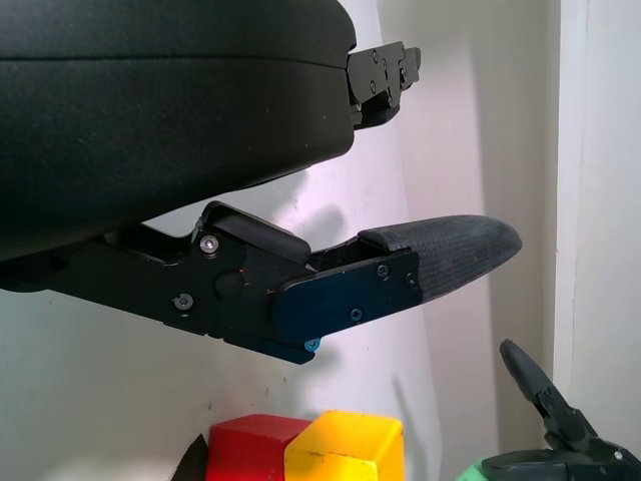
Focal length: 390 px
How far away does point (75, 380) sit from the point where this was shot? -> 0.153 metres
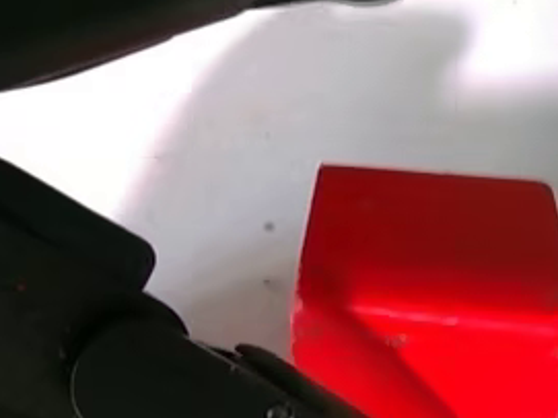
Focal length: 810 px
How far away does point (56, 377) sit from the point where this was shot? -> 0.091 metres
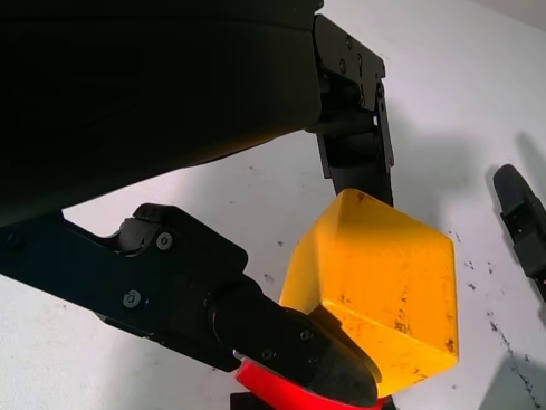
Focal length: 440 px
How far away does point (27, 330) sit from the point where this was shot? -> 0.175 metres
